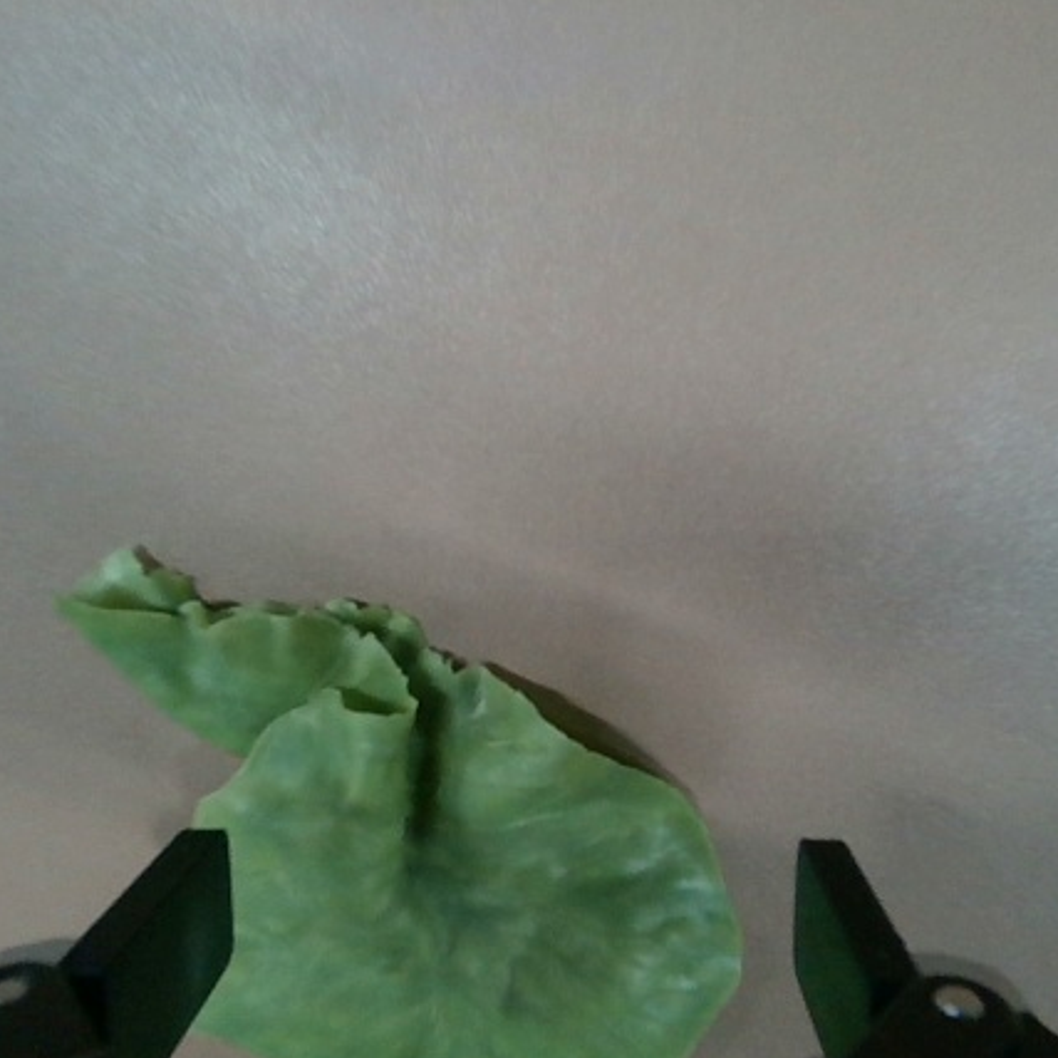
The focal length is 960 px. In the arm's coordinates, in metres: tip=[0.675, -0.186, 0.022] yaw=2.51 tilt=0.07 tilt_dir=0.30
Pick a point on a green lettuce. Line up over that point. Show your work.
Green lettuce: pixel (486, 918)
Spot straight below the gripper: (524, 838)
Error right in the image ≈ -0.009 m
Error up in the image ≈ -0.019 m
Image right, in the arm's axes = (cos(yaw), sin(yaw)) = (cos(2.51), sin(2.51)) = (-0.807, 0.590)
Image up, in the arm's axes = (-sin(yaw), cos(yaw)) = (-0.590, -0.807)
Move = error right × image right + error up × image up = -0.009 × (-0.807, 0.590) + (-0.019) × (-0.590, -0.807) = (0.018, 0.010) m
Goal = tip + move = (0.675, -0.186) + (0.018, 0.010) = (0.693, -0.176) m
Length of the move = √(0.018² + 0.010²) = 0.021 m
Already lined up (within 0.02 m)? 0.021 ≥ 0.02, so no
